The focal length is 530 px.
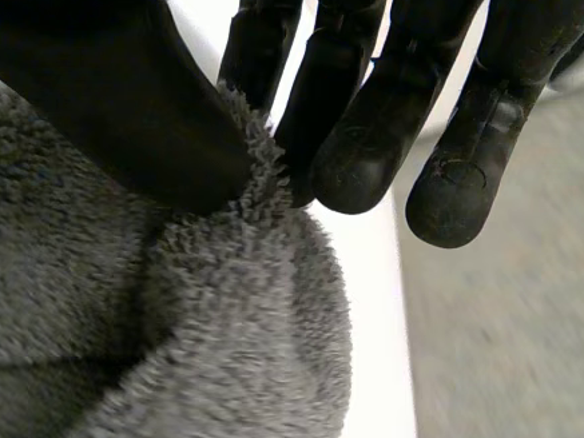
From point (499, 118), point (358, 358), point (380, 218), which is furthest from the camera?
point (380, 218)

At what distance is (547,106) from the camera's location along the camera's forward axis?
0.805m

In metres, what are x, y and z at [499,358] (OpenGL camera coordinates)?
(0.251, -0.170, -0.634)

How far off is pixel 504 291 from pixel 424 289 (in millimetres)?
105

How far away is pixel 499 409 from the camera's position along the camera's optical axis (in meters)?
0.603

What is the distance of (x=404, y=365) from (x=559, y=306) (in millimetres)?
199

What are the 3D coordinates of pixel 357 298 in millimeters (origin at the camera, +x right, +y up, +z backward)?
(73, -89, -589)

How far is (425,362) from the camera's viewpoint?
0.673 m

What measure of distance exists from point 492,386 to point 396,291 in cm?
17.0

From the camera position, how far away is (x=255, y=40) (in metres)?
0.146

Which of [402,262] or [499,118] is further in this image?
[402,262]

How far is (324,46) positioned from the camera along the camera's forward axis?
141 mm

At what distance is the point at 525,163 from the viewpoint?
2.515ft

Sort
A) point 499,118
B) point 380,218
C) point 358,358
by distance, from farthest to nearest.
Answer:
1. point 380,218
2. point 358,358
3. point 499,118

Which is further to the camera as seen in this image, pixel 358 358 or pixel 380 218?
pixel 380 218

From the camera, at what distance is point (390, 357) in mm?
632

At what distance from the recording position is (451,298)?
0.706 meters

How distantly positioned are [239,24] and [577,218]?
2.176ft

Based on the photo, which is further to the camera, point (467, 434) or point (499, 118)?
point (467, 434)

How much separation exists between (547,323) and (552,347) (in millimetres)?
31

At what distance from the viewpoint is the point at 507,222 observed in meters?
0.729

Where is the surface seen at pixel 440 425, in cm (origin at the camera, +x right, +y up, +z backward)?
(17.8, -24.8, -62.2)

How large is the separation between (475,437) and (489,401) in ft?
0.149
